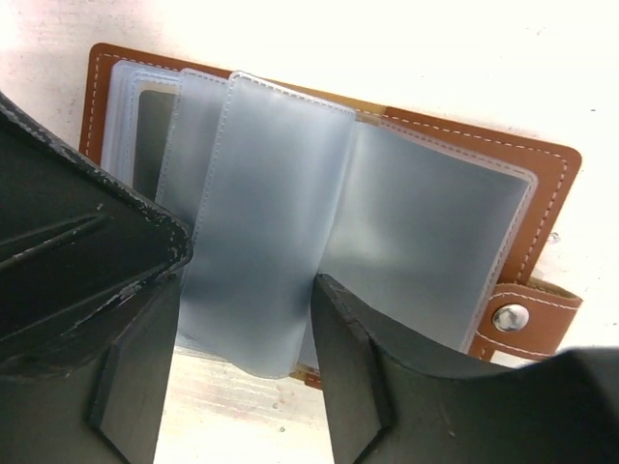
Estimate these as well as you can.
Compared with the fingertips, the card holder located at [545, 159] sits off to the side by 0.096 m to the right.
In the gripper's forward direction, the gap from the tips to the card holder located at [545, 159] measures 0.020 m.
